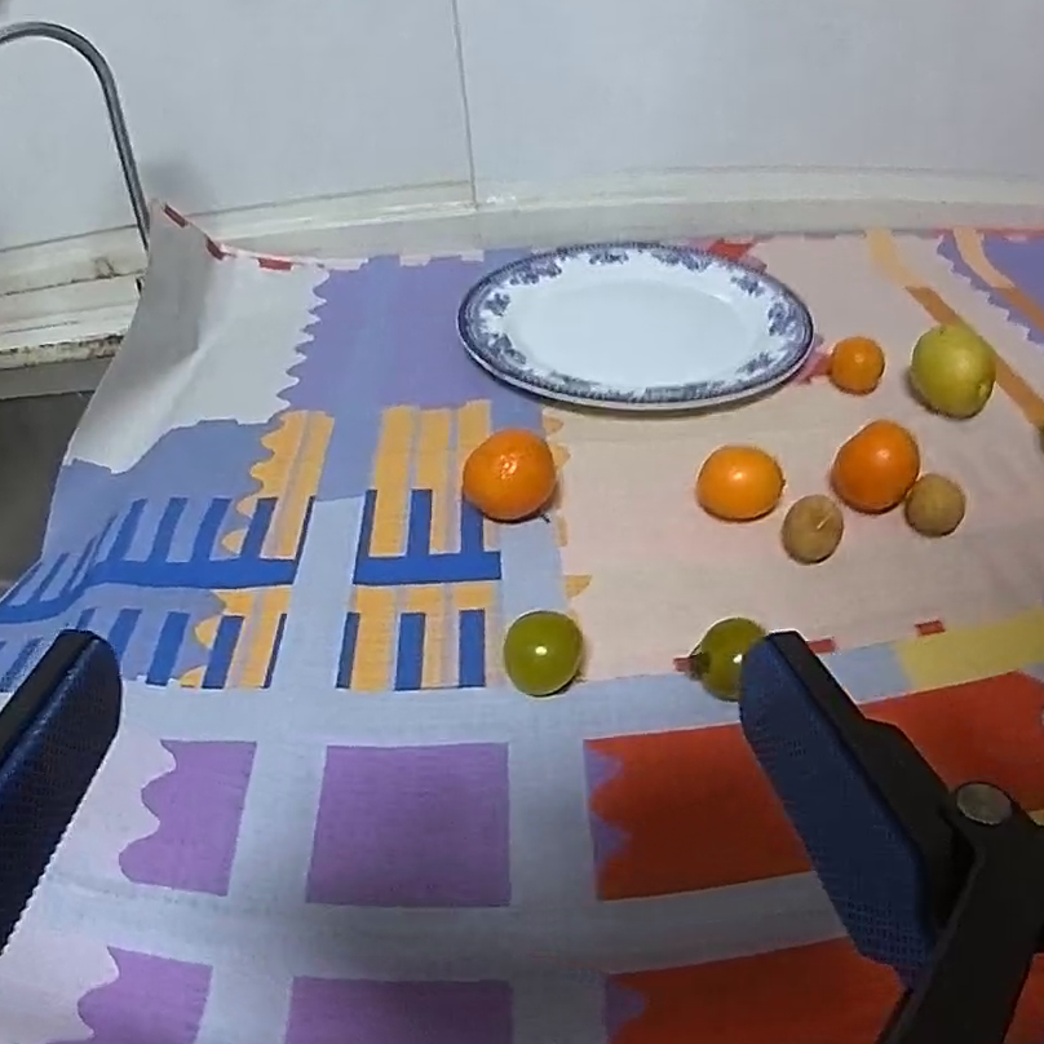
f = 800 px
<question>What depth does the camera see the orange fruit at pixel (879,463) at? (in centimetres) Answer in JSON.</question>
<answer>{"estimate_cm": 29.9}</answer>
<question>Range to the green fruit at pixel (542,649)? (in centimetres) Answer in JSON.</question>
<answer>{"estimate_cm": 25.7}</answer>
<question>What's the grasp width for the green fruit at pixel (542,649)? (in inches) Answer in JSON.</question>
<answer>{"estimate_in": 1.1}</answer>
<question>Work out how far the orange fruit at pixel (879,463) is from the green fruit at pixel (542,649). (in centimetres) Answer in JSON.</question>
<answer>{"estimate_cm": 17.0}</answer>
